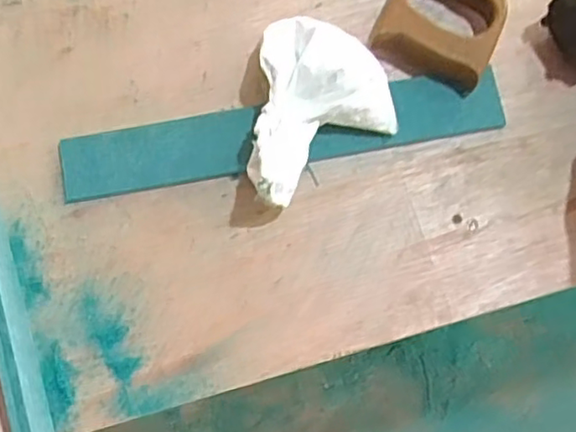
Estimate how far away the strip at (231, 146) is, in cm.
49.8
